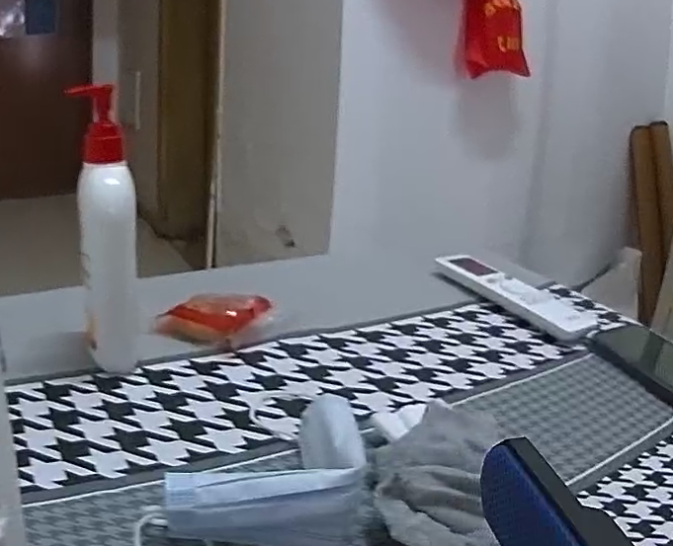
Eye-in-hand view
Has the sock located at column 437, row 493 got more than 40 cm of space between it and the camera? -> no
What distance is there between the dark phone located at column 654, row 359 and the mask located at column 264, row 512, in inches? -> 14.7
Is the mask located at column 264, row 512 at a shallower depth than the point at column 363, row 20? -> yes
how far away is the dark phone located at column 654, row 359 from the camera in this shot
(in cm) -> 46.8
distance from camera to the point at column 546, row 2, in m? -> 1.703
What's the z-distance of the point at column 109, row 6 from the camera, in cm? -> 335.8
